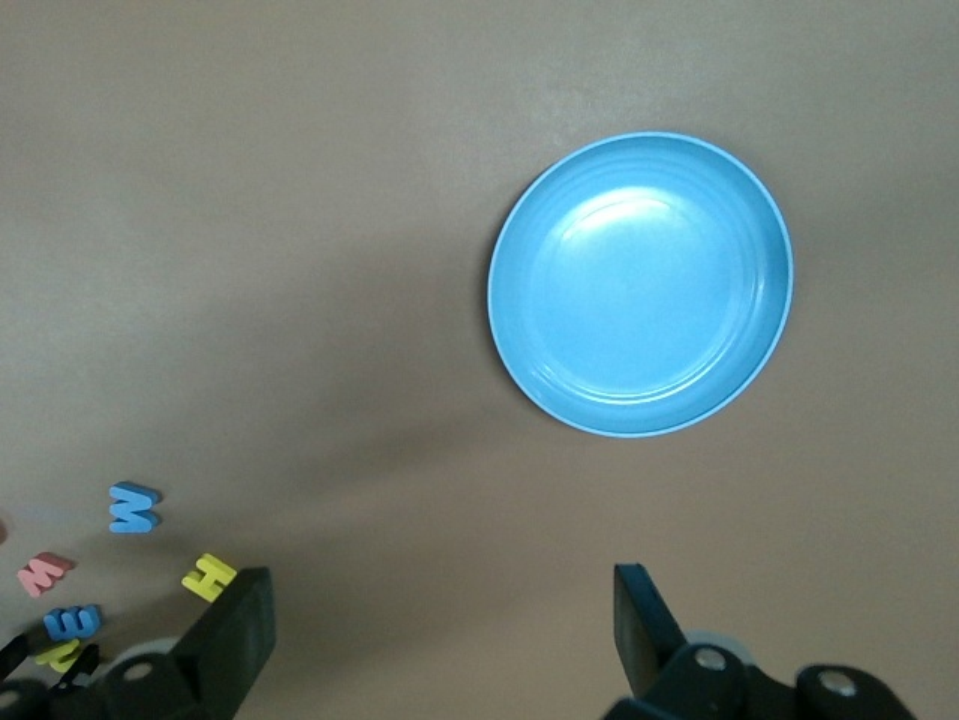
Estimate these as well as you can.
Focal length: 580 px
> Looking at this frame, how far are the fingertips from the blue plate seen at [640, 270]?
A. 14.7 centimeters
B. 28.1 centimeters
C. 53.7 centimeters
B. 28.1 centimeters
